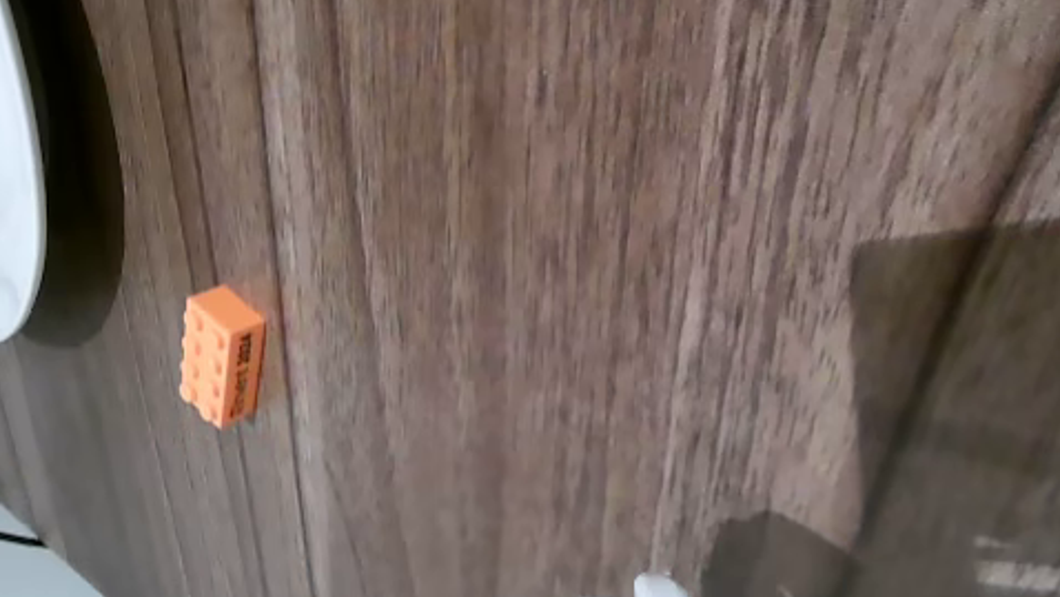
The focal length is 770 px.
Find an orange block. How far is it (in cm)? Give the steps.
Pixel: (222, 342)
Endpoints: (218, 427), (225, 287)
Size in pixels = √((225 - 218)² + (427 - 287)²) = 140 px
Physical size ≈ 3.9 cm
Depth = focal length · physical size / size in pixels = 770 · 3.9 / 140 = 21.4 cm
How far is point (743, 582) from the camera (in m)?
0.139
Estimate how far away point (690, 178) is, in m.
0.121
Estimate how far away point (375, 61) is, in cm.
15.3
